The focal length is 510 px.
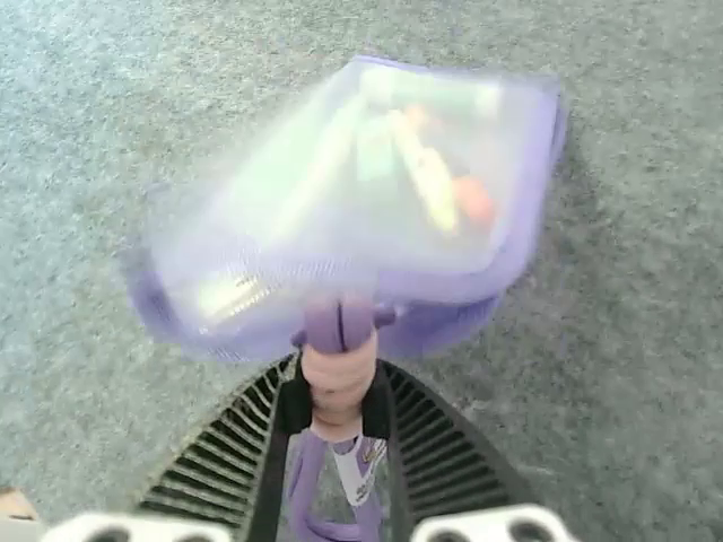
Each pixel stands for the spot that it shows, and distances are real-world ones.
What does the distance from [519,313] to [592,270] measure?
41 mm

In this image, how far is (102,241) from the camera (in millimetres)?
288

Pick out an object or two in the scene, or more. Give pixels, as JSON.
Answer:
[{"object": "pouch", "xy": [362, 182]}, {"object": "stationery", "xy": [424, 169]}]

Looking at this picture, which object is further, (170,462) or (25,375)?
(25,375)

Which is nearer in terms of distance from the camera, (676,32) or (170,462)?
(170,462)

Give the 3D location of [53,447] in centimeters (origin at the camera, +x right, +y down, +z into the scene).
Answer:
(-14.3, 7.9, 22.8)

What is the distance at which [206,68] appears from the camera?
35.7 cm

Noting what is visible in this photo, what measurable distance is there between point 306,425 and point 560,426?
0.429ft

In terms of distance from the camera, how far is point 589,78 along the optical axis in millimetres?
303

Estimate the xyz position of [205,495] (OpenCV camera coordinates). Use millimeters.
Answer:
(-26, 35, 81)

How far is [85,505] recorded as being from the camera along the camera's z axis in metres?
0.21

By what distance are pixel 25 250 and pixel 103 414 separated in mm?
125

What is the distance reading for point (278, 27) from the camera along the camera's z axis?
1.215ft

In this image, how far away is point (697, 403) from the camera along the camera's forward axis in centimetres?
20.3

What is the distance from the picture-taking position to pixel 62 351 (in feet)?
0.83

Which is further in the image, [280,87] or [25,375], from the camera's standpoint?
[280,87]

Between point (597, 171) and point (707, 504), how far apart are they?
16.1cm

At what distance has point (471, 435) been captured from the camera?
0.315 ft
